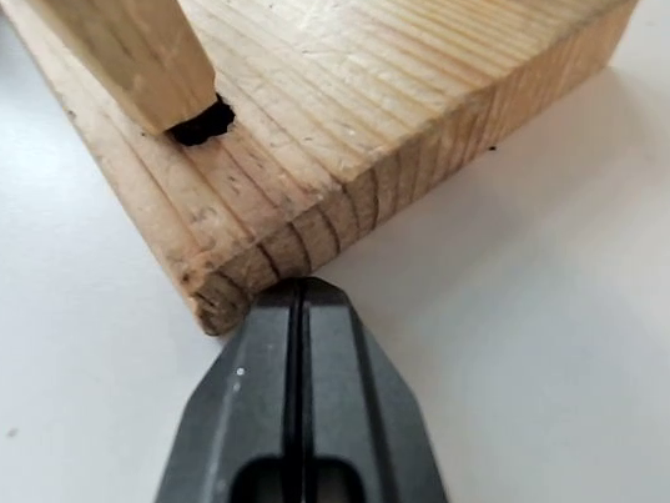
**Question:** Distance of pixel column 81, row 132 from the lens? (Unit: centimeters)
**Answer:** That's 10.0 centimeters.

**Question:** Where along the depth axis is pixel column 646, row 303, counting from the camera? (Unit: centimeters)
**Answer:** I'd say 9.7 centimeters.

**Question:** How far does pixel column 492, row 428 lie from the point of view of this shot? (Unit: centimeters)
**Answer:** Somewhere near 8.3 centimeters.

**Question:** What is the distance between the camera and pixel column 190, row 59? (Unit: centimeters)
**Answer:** Looks like 8.7 centimeters.

